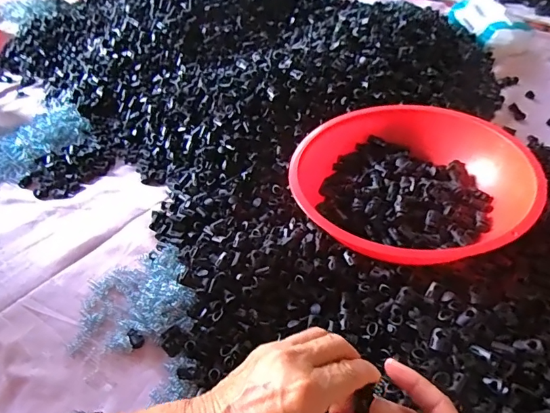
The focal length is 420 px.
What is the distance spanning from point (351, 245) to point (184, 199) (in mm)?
222

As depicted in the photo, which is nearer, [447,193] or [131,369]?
[131,369]

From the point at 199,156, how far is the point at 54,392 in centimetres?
34.2

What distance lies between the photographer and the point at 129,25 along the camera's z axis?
0.748 metres

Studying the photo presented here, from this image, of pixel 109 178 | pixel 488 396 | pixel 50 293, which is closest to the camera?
pixel 488 396

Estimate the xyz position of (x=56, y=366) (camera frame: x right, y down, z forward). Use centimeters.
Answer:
(-21.8, 15.9, 38.8)

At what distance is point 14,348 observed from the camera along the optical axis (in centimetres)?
39.4

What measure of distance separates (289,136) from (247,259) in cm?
21.5

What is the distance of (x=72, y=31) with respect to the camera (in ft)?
2.733

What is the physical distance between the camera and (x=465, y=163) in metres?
0.554

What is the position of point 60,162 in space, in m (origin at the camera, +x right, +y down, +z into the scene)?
(-0.314, -0.064, 0.590)

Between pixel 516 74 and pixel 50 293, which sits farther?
pixel 516 74

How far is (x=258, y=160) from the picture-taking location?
57.4cm

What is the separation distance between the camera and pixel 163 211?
54.0 cm

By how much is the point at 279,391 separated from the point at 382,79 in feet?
1.629

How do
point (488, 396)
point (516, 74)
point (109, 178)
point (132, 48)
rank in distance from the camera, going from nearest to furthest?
point (488, 396) < point (109, 178) < point (132, 48) < point (516, 74)

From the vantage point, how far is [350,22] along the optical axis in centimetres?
72.9

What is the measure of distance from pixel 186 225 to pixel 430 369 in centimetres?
29.8

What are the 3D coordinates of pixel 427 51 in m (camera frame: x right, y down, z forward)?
(0.240, -0.247, 0.737)

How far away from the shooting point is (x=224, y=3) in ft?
2.512

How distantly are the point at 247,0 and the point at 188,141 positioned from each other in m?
0.319

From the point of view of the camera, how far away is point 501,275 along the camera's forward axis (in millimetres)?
440

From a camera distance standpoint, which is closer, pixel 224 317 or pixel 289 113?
pixel 224 317
